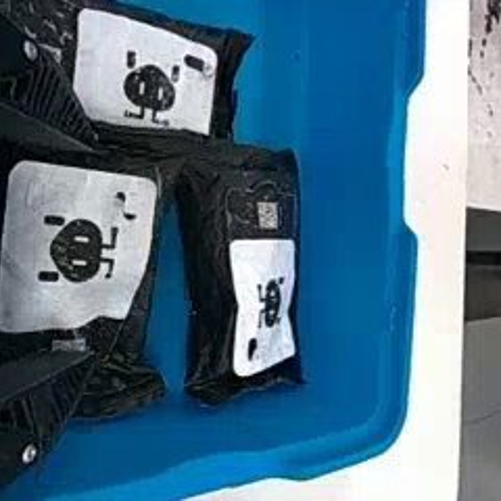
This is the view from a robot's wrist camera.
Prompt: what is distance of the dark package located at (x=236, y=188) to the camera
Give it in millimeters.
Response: 223

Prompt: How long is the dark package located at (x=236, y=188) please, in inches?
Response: 4.9

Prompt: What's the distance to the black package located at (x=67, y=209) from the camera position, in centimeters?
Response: 16.1

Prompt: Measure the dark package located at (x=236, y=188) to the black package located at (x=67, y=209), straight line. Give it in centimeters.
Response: 8.6

